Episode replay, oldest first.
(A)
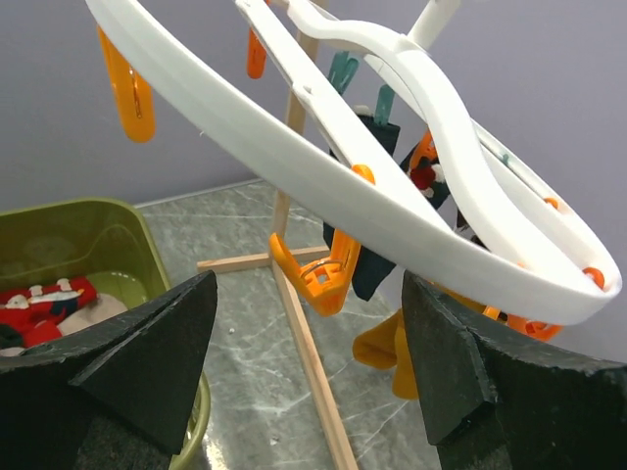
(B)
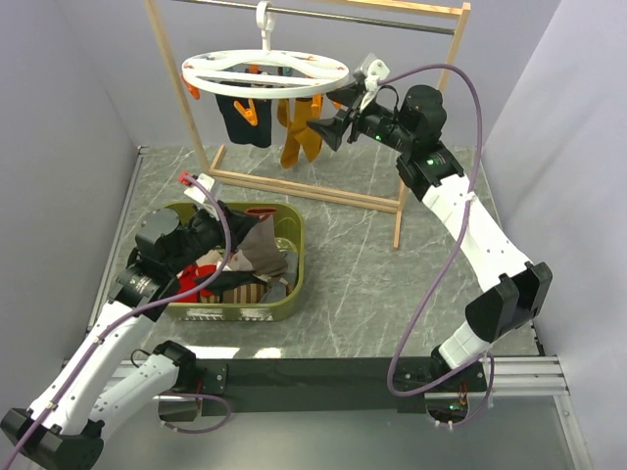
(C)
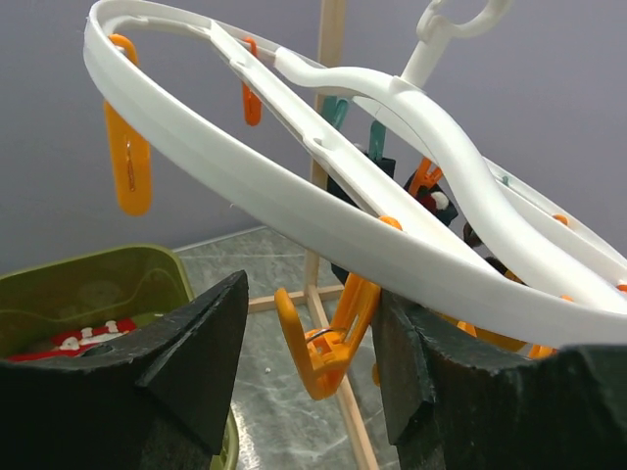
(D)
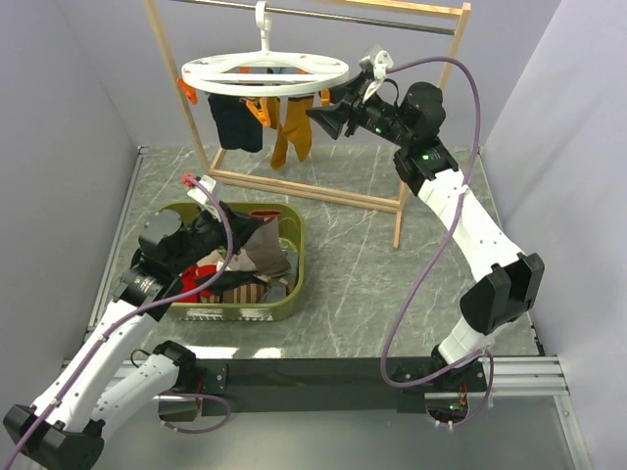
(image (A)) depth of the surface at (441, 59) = 501 mm
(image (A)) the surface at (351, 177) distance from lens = 108 mm
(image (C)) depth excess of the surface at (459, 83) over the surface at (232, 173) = 393 mm
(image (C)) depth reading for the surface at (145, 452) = 69 mm
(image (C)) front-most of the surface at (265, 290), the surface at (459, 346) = the surface at (459, 346)
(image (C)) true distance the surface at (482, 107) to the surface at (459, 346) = 472 mm
